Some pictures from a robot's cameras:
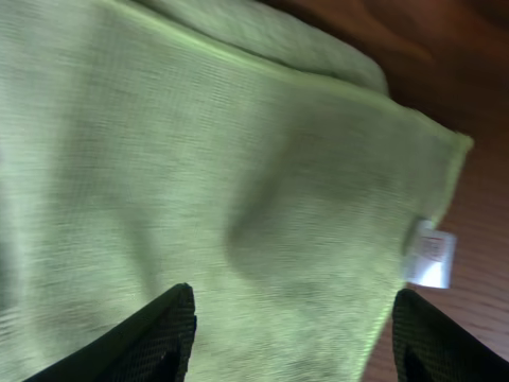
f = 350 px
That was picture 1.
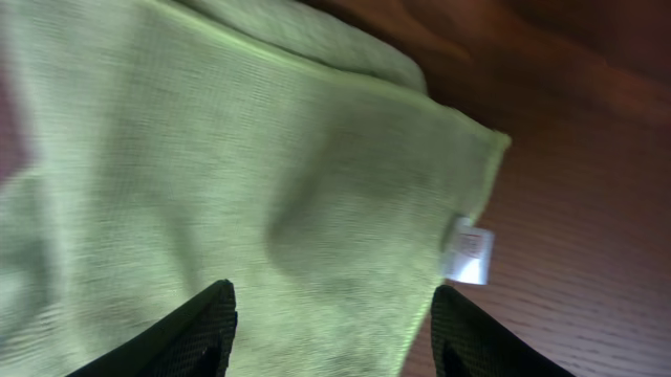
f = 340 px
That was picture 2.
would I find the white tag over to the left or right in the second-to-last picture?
Right.
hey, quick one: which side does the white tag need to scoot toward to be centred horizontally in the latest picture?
Left.
